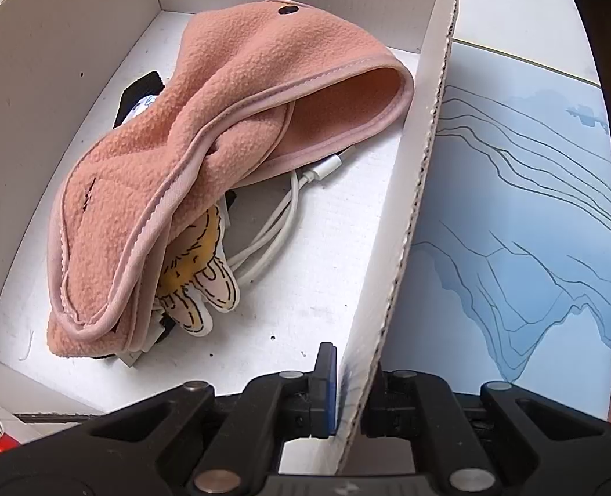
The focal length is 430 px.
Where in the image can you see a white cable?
[281,223]

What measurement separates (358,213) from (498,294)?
8.4 centimetres

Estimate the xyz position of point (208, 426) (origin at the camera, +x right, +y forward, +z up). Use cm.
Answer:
(-1.9, 7.8, -3.5)

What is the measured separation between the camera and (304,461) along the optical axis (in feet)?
0.529

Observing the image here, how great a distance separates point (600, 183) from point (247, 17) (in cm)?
23.8

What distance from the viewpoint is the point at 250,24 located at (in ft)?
0.681

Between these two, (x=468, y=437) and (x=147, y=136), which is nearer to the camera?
(x=468, y=437)

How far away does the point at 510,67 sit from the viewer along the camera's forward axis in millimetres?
263

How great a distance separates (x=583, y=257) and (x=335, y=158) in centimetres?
15.2

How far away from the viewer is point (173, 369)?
0.197 metres

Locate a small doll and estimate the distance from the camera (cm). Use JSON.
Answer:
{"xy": [202, 281], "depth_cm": 18.2}

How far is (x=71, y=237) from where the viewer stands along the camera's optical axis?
152 mm

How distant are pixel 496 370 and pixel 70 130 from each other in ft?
0.938

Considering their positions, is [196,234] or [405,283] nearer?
[196,234]

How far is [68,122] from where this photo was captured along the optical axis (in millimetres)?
239

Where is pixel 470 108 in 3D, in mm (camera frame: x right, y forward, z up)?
(102, 248, 88)

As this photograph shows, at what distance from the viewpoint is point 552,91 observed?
10.04 inches

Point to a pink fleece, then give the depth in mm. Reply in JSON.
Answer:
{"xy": [211, 154], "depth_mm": 173}

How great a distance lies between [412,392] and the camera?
0.282 ft

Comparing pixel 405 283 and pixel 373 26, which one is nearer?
pixel 405 283
